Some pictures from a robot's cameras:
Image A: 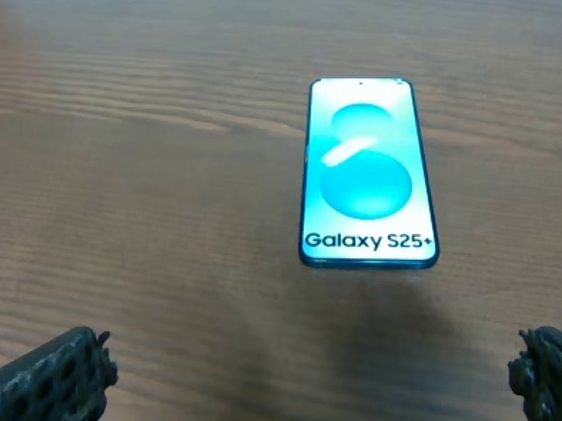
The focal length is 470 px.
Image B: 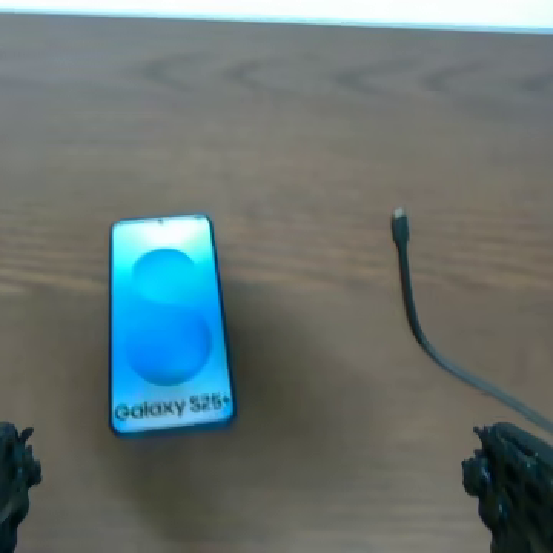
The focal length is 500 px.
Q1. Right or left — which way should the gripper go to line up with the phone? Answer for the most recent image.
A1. left

